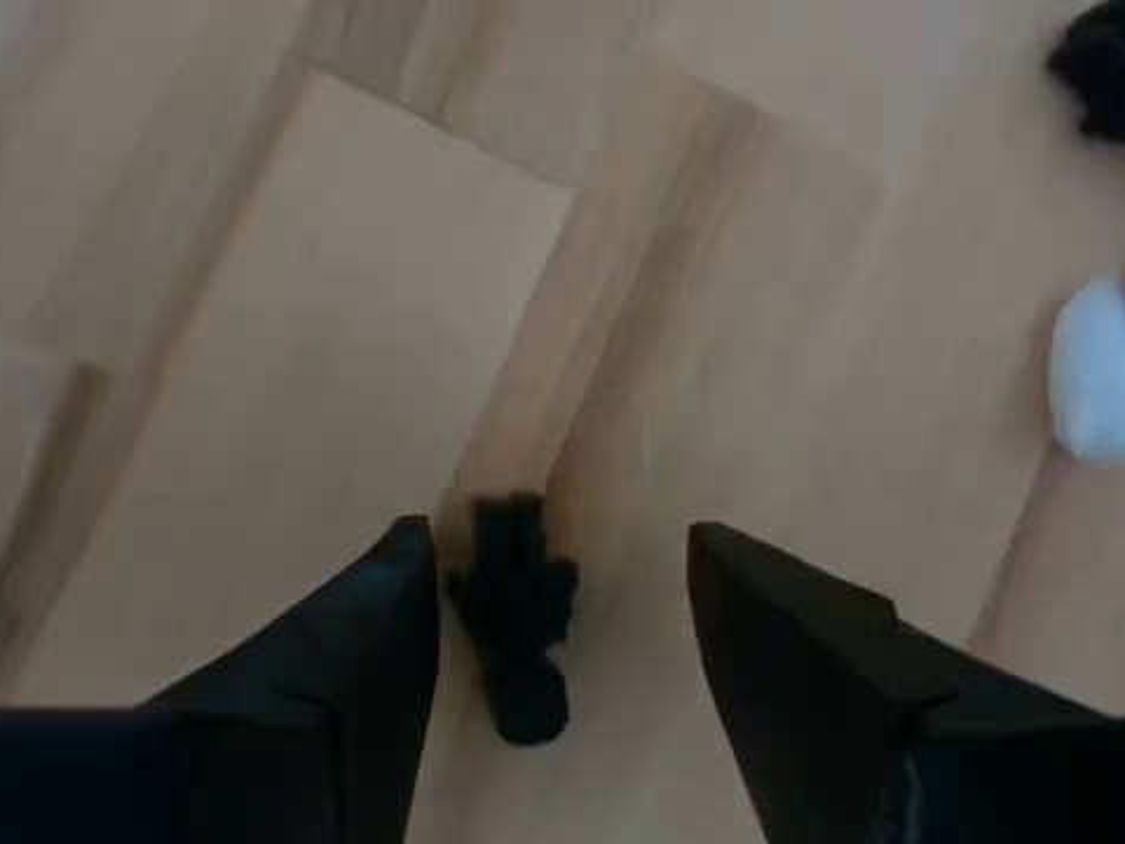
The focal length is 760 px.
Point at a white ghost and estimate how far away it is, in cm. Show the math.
Pixel: (1105, 385)
Endpoints: (1087, 286), (1116, 462)
Size in the image = √((1116 − 1087)² + (462 − 286)²) = 178 px
Actual size ≈ 3.0 cm
Distance from the camera = focal length × actual size ÷ size in the image = 760 × 3.0 ÷ 178 = 12.8 cm
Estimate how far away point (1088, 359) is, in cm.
12.3
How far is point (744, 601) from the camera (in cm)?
8.8
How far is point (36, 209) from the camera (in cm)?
10.2
